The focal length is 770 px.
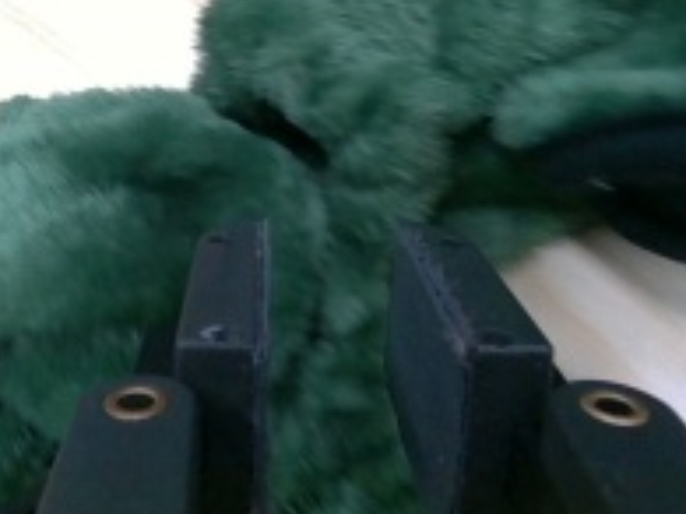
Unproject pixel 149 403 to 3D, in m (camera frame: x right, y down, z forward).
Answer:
(-0.018, 0.014, 0.071)

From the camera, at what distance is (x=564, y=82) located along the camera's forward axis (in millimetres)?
133

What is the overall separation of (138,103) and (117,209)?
0.020 metres

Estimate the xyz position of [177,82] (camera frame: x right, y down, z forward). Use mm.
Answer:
(-44, -46, 197)

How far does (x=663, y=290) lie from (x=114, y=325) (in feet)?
0.385

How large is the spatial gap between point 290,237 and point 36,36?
0.124 meters

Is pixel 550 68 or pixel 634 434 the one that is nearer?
pixel 634 434

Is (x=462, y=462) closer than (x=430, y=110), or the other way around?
(x=462, y=462)

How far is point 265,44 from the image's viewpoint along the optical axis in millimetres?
134

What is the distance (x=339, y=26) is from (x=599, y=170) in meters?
0.051

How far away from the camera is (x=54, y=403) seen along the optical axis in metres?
0.102

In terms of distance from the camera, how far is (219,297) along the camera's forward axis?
0.082 meters

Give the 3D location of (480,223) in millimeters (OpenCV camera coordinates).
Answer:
(27, -7, 160)

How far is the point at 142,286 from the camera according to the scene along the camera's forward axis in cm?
10.6

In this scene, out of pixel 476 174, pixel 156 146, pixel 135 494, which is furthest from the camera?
pixel 476 174

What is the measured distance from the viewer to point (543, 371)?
2.92 inches

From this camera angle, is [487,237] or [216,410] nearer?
[216,410]

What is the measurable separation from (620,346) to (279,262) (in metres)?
0.077

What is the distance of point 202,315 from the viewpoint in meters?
0.078

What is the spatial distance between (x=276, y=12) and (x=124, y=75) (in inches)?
3.10

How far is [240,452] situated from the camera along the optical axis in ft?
0.248

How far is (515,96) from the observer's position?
0.134 m

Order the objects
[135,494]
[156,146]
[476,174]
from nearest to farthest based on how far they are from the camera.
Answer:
[135,494] < [156,146] < [476,174]
